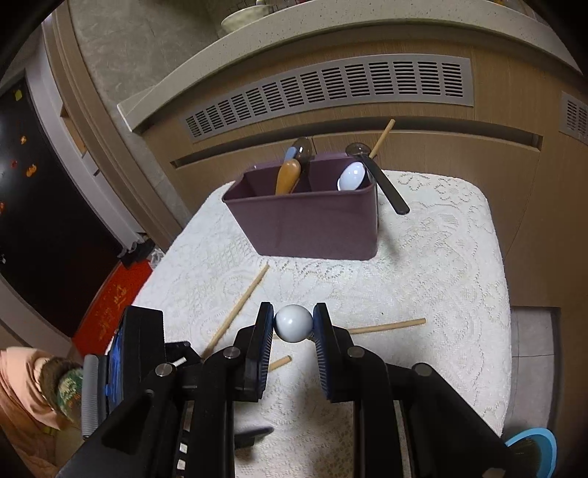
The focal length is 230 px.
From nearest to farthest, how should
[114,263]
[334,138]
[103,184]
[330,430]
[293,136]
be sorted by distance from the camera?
1. [330,430]
2. [334,138]
3. [293,136]
4. [103,184]
5. [114,263]

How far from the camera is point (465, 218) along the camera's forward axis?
0.838 ft

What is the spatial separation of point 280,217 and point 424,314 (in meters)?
0.195

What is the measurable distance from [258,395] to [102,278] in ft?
7.331

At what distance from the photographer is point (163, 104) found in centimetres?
38.4

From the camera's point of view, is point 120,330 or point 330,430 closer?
point 120,330

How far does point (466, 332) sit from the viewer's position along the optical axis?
0.555ft

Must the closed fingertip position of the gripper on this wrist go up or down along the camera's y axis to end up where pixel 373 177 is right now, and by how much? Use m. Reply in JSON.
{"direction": "up", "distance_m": 0.110}

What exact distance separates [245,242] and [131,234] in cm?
182.7

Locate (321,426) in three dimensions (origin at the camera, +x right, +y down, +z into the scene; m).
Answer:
(0.027, 0.163, 0.161)

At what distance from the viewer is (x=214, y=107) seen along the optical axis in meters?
0.385

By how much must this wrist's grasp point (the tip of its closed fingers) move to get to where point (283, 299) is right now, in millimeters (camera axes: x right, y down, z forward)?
(-12, 24, 145)

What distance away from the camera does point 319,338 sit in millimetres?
98

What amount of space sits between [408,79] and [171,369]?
15.62 inches

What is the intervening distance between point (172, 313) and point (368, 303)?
292 mm

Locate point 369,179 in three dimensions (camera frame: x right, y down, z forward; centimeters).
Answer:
(7.9, -7.2, 21.5)

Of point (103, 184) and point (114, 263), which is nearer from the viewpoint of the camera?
point (103, 184)

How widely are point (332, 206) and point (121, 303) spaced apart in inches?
66.37

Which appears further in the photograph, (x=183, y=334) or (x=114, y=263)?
(x=114, y=263)

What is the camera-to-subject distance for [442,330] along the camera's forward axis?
0.183m

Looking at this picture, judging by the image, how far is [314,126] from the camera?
365mm

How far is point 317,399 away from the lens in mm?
182

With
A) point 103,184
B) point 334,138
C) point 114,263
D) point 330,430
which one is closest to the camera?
point 330,430

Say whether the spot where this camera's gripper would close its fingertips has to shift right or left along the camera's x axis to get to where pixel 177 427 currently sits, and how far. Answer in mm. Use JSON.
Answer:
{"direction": "left", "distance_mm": 38}

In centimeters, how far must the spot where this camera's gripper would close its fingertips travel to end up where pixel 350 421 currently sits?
13.2

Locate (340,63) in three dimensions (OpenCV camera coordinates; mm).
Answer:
(72, -281, 250)

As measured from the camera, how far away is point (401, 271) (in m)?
0.246
